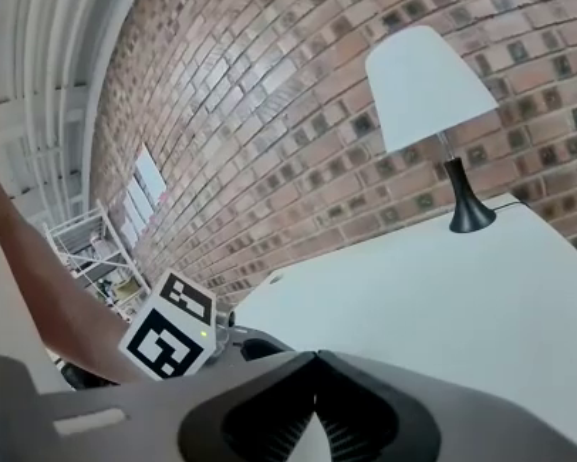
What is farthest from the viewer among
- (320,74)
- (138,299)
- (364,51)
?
(138,299)

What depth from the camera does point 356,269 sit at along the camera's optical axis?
18.20 inches

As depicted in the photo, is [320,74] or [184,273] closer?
[320,74]

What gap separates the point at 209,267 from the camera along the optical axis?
44.76 inches

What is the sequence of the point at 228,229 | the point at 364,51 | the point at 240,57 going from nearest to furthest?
the point at 364,51 < the point at 240,57 < the point at 228,229

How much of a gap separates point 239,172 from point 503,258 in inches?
29.90

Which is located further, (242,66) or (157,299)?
(242,66)

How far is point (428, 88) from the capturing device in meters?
0.24

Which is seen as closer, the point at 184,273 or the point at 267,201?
the point at 267,201

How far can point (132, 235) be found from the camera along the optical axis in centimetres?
166.2

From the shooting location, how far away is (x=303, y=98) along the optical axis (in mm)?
533

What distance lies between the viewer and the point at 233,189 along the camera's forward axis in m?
0.80

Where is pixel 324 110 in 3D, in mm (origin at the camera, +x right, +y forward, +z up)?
(88, 517, 317)

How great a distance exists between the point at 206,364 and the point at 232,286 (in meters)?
0.96

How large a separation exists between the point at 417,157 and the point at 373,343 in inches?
16.87

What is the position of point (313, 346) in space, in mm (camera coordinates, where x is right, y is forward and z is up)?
(35, 298, -176)

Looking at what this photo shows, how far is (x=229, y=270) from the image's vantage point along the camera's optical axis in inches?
40.85

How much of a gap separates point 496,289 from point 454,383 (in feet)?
0.44

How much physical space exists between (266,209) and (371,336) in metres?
0.58

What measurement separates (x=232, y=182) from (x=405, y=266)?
0.66 m

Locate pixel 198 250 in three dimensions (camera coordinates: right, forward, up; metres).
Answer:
(-0.490, 1.129, -0.103)

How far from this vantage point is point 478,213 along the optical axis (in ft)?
1.01

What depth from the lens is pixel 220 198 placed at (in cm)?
86.0
